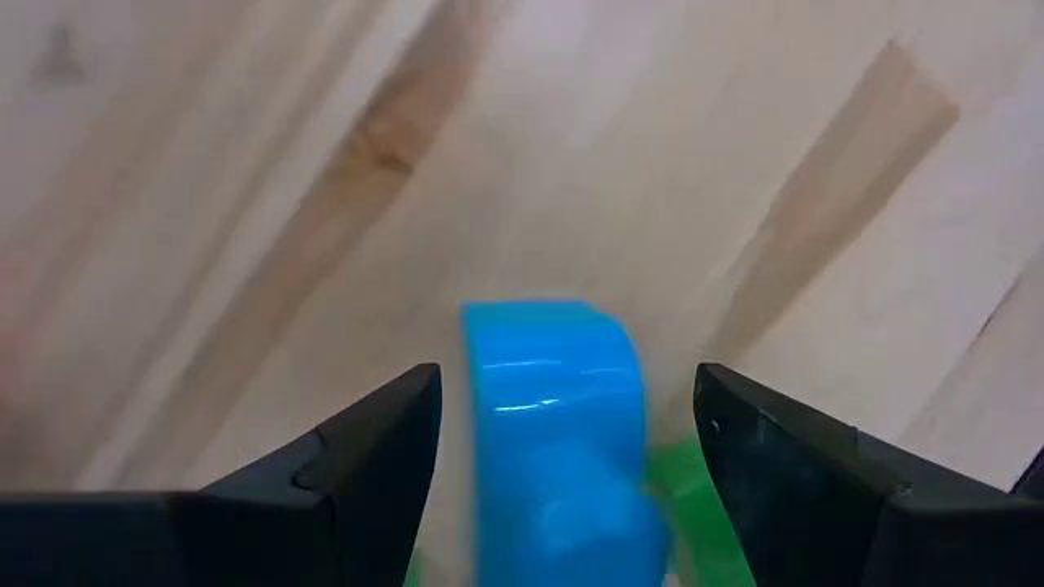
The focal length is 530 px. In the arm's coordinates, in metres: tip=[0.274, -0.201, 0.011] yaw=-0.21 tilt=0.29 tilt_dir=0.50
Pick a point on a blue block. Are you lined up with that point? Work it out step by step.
Blue block: at (552, 428)
Going straight down, the gripper lands at: (574, 389)
Gap right in the image ≈ -0.007 m
Gap up in the image ≈ -0.004 m
Image right, in the arm's axes = (cos(yaw), sin(yaw)) = (cos(-0.21), sin(-0.21)) = (0.978, -0.208)
Image up, in the arm's axes = (-sin(yaw), cos(yaw)) = (0.208, 0.978)
Move = gap right × image right + gap up × image up = -0.007 × (0.978, -0.208) + (-0.004) × (0.208, 0.978) = (-0.008, -0.002) m
New position = tip + move = (0.274, -0.201) + (-0.008, -0.002) = (0.266, -0.203) m
Length of the move = √((-0.008)² + (-0.002)²) = 0.008 m
Lined up (within 0.02 m)? 0.008 < 0.02, so yes
